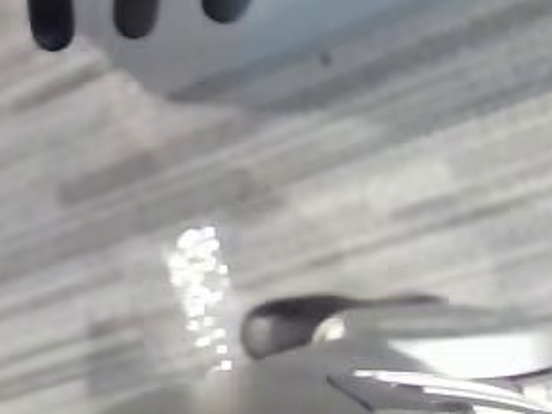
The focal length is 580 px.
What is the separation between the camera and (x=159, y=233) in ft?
2.048

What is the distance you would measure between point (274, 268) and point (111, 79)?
0.904 feet

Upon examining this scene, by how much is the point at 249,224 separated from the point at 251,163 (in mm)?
63

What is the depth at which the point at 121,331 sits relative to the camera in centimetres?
62.6

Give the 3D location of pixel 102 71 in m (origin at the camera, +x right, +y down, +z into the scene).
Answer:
(-0.196, -0.156, 0.636)

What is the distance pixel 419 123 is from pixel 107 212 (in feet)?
1.092

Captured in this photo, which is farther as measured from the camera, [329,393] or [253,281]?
[253,281]

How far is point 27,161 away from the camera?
64.3 cm

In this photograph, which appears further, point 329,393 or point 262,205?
point 262,205

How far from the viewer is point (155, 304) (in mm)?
623

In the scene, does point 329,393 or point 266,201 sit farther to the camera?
point 266,201

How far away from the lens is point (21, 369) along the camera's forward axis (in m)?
0.635

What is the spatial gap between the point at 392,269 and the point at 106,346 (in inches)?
11.98

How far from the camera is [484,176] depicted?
23.57 inches

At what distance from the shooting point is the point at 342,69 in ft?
2.002

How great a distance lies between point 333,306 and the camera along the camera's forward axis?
0.606 m

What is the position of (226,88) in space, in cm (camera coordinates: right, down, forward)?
(-5.1, -12.7, 62.1)

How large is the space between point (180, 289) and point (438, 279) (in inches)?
9.65

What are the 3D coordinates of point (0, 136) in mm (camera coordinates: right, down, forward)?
(-329, -82, 648)

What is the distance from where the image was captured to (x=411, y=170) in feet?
1.981

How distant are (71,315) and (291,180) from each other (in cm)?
28.4
